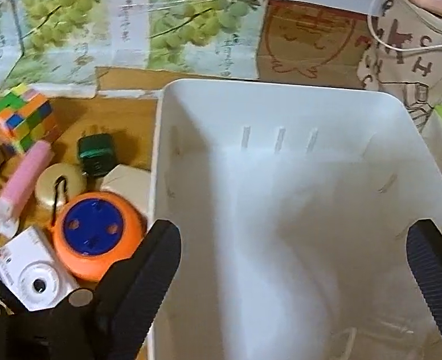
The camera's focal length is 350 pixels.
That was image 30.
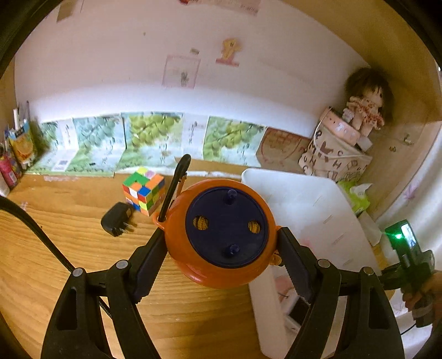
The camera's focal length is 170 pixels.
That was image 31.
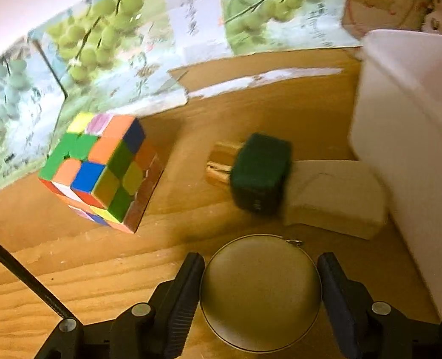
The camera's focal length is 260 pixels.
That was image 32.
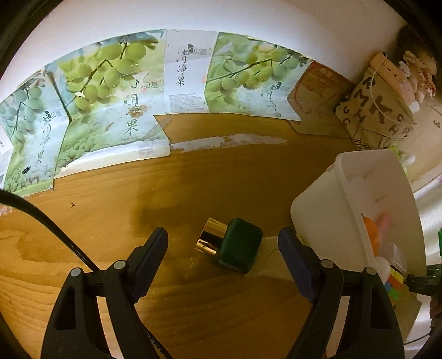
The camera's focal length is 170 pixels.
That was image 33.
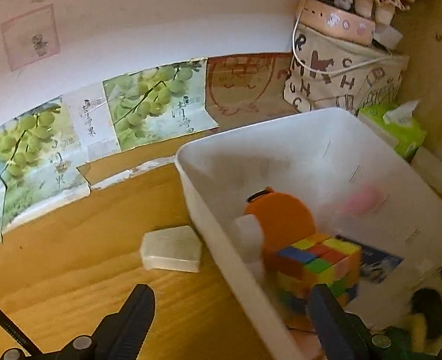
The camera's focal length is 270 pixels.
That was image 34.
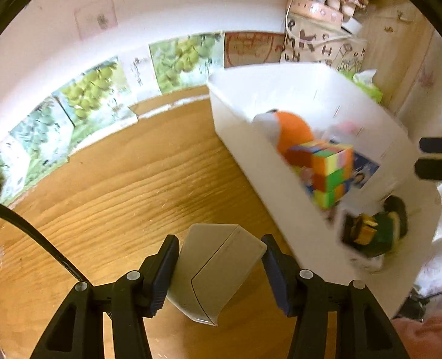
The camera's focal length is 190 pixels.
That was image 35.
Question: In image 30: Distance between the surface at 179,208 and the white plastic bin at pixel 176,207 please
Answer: 0.3 centimetres

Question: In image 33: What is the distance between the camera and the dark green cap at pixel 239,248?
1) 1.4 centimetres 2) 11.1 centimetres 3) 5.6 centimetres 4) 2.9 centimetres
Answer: 2) 11.1 centimetres

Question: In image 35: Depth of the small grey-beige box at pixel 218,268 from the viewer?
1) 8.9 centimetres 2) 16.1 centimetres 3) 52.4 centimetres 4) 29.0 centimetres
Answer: 1) 8.9 centimetres

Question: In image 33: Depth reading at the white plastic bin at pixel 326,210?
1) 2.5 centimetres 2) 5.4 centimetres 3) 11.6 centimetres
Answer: 3) 11.6 centimetres

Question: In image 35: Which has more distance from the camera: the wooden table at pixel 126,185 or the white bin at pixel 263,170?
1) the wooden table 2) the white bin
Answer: 1) the wooden table

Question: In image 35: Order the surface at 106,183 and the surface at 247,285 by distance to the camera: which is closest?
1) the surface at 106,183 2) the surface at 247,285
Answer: 2) the surface at 247,285

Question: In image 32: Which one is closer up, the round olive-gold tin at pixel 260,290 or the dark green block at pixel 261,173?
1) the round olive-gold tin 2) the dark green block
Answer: 1) the round olive-gold tin

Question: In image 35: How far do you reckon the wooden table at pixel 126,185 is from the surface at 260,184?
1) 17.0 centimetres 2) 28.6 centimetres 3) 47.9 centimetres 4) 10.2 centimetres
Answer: 1) 17.0 centimetres

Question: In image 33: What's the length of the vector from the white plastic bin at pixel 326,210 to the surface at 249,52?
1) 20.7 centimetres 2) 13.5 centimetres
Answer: 1) 20.7 centimetres

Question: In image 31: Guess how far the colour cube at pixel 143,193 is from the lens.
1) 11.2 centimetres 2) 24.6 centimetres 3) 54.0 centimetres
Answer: 2) 24.6 centimetres

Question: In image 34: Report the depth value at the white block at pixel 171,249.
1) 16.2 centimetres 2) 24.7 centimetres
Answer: 2) 24.7 centimetres

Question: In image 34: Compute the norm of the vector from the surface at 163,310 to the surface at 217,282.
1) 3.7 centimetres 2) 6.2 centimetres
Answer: 2) 6.2 centimetres

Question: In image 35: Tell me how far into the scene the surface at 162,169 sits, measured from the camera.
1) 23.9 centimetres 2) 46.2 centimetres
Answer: 1) 23.9 centimetres

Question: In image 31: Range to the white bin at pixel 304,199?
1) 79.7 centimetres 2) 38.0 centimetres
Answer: 2) 38.0 centimetres

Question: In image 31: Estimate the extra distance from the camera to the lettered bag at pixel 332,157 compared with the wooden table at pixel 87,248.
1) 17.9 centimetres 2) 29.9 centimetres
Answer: 1) 17.9 centimetres

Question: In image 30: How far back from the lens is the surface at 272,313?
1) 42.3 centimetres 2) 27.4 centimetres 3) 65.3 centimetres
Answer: 2) 27.4 centimetres

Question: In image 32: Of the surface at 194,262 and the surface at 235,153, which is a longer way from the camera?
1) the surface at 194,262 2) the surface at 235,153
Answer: 2) the surface at 235,153

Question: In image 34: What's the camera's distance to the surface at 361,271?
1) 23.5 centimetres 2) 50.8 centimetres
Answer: 1) 23.5 centimetres

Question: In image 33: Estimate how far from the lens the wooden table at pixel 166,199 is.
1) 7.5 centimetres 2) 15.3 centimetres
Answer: 2) 15.3 centimetres

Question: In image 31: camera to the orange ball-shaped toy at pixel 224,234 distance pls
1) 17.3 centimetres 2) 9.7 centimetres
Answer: 2) 9.7 centimetres

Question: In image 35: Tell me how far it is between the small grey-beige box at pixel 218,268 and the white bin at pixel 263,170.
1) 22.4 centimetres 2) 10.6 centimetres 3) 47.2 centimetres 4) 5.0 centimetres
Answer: 2) 10.6 centimetres

